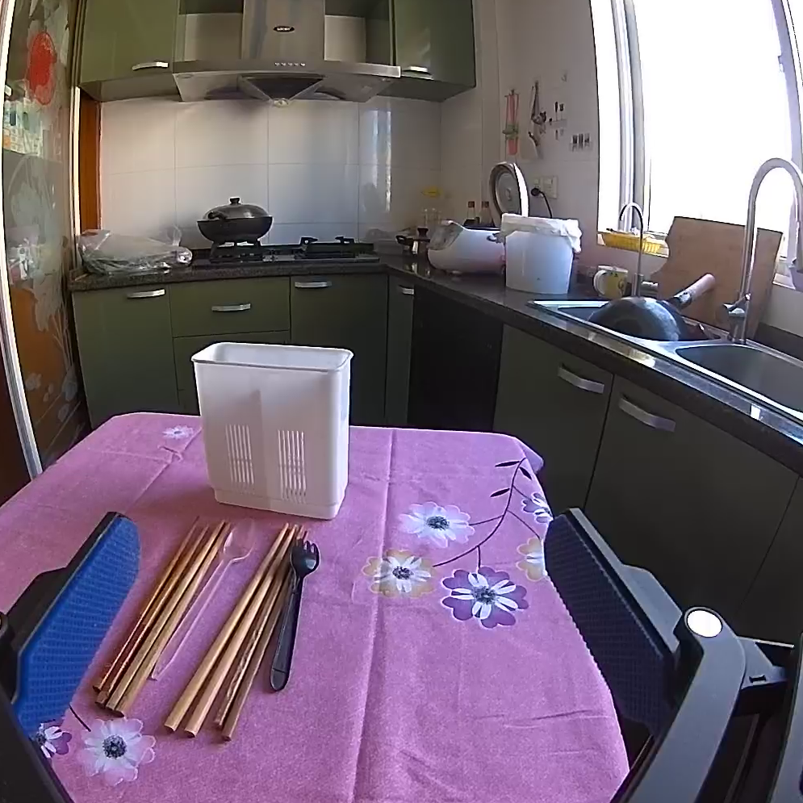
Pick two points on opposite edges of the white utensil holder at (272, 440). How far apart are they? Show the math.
Real span ≈ 16.5 cm
Opposite edges: (266, 509), (273, 345)
Span in the image = √((273 - 266)² + (509 - 345)²) = 164 px
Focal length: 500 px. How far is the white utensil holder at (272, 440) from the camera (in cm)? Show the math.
Distance from the camera = focal length × real span / span in the image = 500 × 16.5 / 164 = 50.3 cm
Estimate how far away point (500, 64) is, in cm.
179.9
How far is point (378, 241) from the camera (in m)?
2.41
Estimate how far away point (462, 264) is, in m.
1.60
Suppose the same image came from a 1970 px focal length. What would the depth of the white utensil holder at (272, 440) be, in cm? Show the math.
Distance from the camera = focal length × real span / span in the image = 1970 × 16.5 / 164 = 198.2 cm
